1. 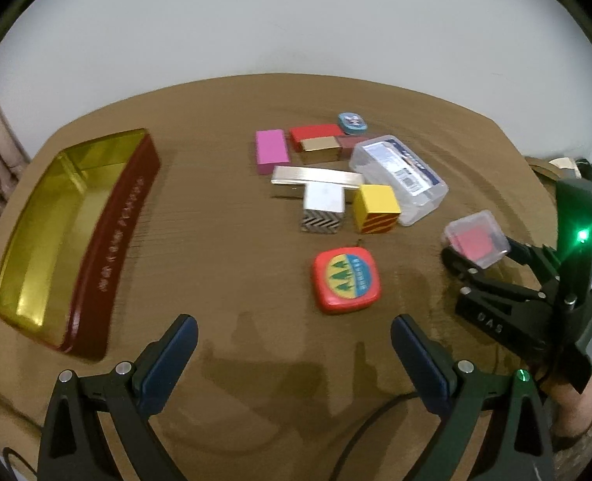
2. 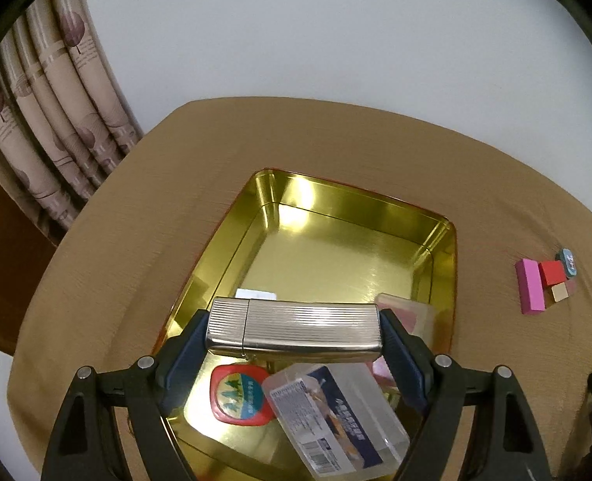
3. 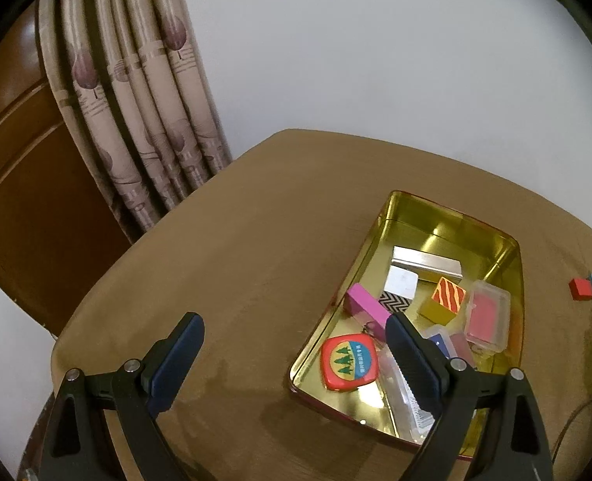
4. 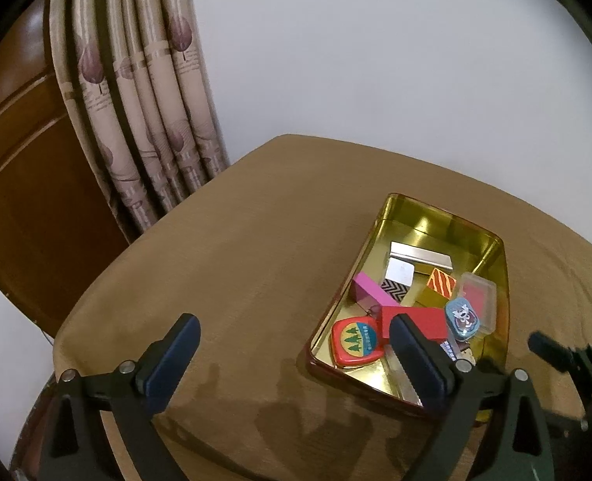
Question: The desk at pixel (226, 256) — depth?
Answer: 295 millimetres

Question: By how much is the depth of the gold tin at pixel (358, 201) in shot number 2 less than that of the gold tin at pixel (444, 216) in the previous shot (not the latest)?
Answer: 33 millimetres

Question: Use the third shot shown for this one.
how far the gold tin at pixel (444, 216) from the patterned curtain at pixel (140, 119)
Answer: 737 millimetres

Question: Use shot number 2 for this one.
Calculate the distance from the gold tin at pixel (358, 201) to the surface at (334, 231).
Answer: 35 millimetres

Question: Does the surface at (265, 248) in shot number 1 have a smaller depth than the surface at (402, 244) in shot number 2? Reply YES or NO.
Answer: YES

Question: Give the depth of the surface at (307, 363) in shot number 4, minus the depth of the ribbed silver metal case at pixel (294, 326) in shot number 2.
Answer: 83 millimetres

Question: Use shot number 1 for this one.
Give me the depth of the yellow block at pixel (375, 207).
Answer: 169 millimetres

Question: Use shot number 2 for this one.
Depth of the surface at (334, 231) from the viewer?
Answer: 217 millimetres

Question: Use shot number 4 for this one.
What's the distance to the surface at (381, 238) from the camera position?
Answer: 294 millimetres

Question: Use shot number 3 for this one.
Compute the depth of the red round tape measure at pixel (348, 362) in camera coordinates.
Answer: 160 millimetres

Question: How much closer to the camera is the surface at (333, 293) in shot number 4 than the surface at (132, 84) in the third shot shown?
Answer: 195 millimetres

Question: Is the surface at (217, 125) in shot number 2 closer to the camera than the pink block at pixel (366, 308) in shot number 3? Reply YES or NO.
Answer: NO

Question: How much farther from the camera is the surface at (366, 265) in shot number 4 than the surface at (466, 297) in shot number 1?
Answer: 149 millimetres

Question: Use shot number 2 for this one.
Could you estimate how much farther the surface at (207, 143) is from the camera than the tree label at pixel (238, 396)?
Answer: 198 millimetres

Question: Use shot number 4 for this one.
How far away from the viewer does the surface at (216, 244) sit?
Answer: 312 millimetres

